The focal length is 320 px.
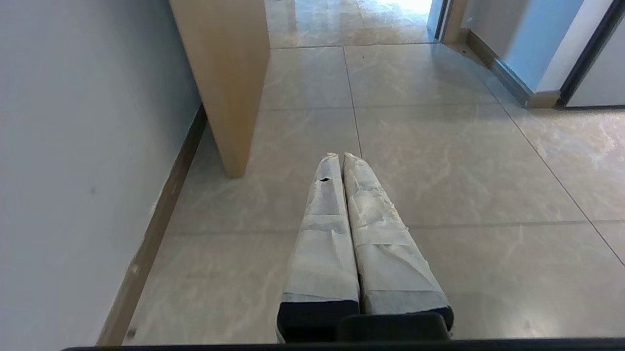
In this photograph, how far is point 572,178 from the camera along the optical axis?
100.5 centimetres

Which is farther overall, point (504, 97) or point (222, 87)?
point (504, 97)

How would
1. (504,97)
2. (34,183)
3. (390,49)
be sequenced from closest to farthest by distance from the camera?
(34,183)
(504,97)
(390,49)

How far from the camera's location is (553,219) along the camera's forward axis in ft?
2.94

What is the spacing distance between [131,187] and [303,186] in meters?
0.48

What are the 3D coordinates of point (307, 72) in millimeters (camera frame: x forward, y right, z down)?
(1549, -28, -527)

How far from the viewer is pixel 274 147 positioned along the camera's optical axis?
1157 millimetres

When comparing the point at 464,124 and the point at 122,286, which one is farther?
the point at 464,124

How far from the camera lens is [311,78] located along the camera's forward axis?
4.973 feet

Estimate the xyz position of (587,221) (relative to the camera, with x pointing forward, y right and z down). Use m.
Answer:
(0.888, 0.778, 0.118)

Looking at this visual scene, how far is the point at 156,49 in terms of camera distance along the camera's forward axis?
0.91 m

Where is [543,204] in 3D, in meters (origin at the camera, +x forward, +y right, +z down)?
(0.934, 0.688, 0.075)

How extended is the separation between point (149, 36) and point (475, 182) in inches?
42.24

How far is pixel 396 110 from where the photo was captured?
1.30m

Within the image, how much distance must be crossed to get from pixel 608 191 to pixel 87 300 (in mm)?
1409

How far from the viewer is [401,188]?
3.278 feet

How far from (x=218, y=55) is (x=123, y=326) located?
690 millimetres

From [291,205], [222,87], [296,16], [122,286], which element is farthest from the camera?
[296,16]

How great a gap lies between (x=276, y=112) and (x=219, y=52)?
503 millimetres

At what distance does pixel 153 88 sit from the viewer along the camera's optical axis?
2.930ft

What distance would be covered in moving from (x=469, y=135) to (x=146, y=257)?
3.721ft

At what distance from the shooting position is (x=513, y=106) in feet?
4.25

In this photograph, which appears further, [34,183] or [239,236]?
[239,236]
